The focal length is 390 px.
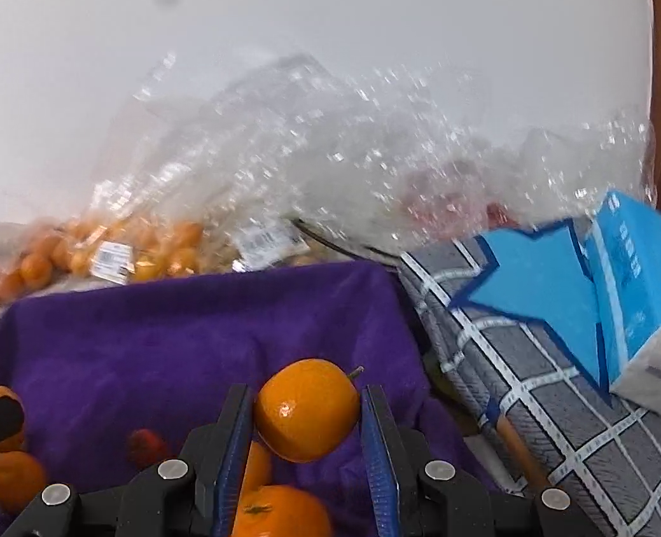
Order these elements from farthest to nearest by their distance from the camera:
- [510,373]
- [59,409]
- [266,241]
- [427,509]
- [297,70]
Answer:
1. [297,70]
2. [266,241]
3. [59,409]
4. [510,373]
5. [427,509]

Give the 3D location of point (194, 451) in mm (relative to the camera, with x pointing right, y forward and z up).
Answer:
(-32, 81, -43)

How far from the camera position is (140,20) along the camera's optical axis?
316mm

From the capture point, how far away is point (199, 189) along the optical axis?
0.363 m

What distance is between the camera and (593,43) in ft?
1.050

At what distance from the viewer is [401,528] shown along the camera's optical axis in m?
0.064

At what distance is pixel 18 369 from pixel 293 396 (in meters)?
0.286

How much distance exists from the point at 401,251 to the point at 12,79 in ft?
1.644

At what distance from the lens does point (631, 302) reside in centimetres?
17.5

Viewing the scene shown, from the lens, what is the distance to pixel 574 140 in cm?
36.0

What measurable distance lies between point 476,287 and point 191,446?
0.186m

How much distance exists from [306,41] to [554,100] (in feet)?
0.905

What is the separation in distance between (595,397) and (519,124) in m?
0.314

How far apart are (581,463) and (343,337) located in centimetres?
15.8

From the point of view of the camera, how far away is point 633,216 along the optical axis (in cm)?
21.3

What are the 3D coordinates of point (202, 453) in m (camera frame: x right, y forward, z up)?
(-0.030, 0.081, -0.043)

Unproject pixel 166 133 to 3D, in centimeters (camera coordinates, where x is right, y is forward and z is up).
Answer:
(-16.9, 37.0, 14.4)

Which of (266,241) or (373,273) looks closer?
(373,273)

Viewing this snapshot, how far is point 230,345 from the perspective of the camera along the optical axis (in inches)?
10.25

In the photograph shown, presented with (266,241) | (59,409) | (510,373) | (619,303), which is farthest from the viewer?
(266,241)

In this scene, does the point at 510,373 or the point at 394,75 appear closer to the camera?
the point at 510,373

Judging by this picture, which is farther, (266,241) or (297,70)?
(297,70)

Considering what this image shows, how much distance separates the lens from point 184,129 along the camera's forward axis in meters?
0.367
